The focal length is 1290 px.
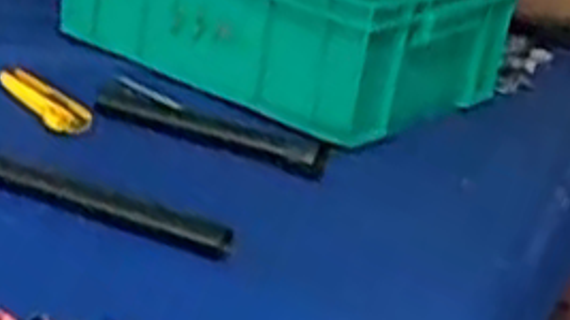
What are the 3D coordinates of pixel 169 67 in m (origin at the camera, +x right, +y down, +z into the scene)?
(-0.116, -0.093, 1.303)

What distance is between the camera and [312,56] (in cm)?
121.1

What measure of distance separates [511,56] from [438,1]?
276mm

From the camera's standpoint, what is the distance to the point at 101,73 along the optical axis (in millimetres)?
1254

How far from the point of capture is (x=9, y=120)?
1.210 metres

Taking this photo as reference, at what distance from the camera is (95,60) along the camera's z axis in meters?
1.289

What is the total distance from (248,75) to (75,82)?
0.166m

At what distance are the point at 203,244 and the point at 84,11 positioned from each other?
0.461 metres

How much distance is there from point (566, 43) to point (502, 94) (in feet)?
0.511

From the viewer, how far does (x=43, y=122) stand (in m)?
1.196

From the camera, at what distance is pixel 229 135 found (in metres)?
1.212

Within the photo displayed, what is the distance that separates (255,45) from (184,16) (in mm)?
92

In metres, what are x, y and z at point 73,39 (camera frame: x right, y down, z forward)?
(-0.219, -0.125, 1.340)

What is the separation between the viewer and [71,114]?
1.196 m

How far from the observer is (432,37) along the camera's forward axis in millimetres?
1284

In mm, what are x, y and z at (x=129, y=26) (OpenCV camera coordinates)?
(-160, -137, 1325)

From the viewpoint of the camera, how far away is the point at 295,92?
1236 millimetres

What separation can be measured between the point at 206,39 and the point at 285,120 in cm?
11.2
